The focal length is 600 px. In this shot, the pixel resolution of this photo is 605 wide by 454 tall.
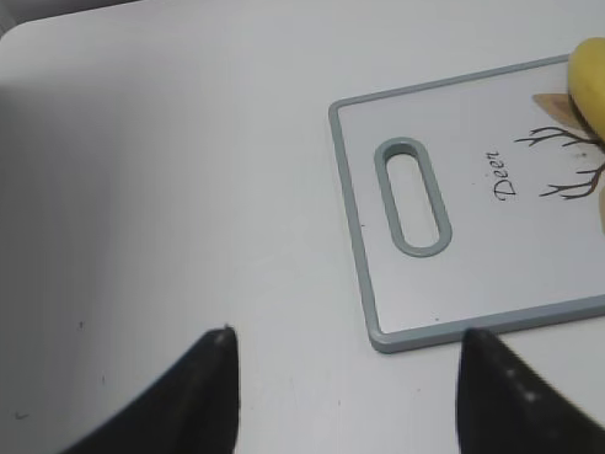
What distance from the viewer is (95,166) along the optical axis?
1.591 ft

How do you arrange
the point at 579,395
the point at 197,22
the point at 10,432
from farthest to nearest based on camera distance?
the point at 197,22
the point at 10,432
the point at 579,395

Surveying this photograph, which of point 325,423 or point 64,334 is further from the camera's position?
point 64,334

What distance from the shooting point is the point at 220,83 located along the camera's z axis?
527 millimetres

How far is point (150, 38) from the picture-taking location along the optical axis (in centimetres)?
58.2

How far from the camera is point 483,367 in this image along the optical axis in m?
0.10

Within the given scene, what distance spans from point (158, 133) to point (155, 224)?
3.78 inches

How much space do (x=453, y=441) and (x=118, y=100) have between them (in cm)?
39.1

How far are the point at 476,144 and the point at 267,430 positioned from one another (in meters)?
0.24

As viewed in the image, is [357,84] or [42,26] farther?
[42,26]

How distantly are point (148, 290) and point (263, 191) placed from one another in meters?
0.11

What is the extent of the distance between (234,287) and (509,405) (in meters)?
0.32

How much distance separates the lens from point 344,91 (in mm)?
497

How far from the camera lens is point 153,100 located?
0.53 meters

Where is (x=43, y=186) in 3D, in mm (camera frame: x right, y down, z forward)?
(-199, -32, 480)

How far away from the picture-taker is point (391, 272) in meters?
0.38

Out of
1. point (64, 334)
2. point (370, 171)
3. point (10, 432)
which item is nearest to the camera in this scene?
point (10, 432)

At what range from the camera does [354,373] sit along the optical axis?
13.69 inches

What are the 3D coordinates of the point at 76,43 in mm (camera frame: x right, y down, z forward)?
(-216, -176, 594)

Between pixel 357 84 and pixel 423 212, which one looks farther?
pixel 357 84

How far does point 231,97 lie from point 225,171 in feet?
0.28

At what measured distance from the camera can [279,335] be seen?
37.0cm

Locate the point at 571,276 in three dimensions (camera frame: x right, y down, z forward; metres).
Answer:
(0.162, 0.030, 0.358)
